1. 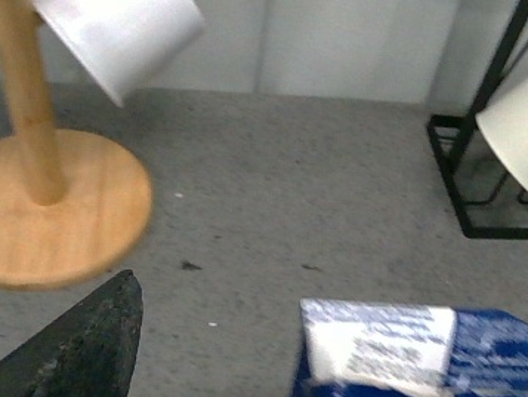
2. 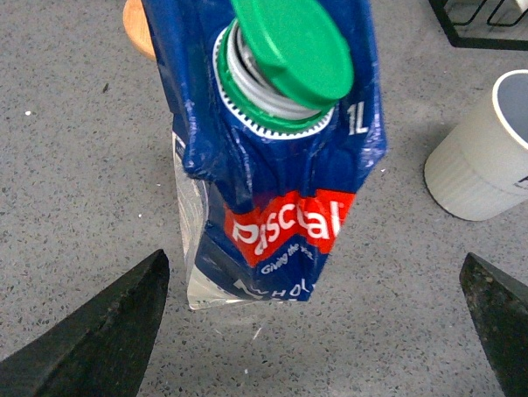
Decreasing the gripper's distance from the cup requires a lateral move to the right.
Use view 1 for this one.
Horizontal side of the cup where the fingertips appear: right
